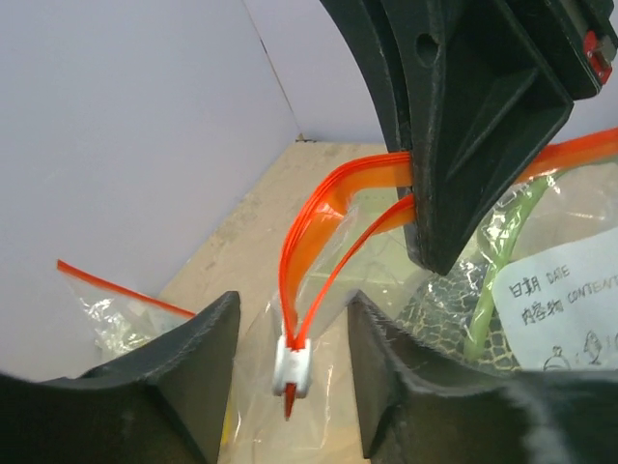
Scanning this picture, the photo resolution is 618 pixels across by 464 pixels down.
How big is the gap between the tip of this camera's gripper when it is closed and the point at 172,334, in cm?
5.9

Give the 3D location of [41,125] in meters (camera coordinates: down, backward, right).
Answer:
(-0.165, -0.558, -0.410)

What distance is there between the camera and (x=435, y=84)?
120mm

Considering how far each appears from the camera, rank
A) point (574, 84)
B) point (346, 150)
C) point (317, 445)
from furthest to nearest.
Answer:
point (346, 150)
point (317, 445)
point (574, 84)

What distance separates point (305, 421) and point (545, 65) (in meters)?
0.456

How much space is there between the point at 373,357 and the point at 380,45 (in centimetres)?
10.5

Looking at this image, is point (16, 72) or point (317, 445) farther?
point (16, 72)

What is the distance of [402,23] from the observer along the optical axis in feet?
0.391

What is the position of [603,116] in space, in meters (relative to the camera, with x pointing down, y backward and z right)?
(-0.191, -0.598, 0.466)

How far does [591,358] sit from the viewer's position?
0.476ft

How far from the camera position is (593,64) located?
0.413 feet

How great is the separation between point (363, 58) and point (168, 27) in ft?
2.264

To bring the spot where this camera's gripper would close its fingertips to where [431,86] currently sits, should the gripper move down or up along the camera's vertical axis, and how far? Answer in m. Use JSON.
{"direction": "up", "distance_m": 0.073}

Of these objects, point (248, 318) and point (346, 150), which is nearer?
point (248, 318)

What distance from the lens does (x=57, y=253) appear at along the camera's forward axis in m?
0.602

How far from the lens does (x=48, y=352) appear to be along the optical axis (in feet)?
2.015

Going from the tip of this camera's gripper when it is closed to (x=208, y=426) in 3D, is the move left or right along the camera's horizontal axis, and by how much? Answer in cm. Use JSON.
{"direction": "left", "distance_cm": 1.9}

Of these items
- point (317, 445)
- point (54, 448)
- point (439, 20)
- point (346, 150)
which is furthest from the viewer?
point (346, 150)

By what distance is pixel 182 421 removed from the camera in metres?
0.079

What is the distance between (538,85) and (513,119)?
0.013 m

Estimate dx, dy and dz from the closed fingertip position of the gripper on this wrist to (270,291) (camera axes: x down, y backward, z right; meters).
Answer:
(0.070, -0.492, -0.065)

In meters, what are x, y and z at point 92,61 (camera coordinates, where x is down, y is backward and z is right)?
(-0.279, -0.596, -0.356)

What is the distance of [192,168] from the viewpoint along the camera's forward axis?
0.771 meters

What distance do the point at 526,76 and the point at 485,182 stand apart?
0.126ft

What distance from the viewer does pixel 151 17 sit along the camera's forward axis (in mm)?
657

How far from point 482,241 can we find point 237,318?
109 mm
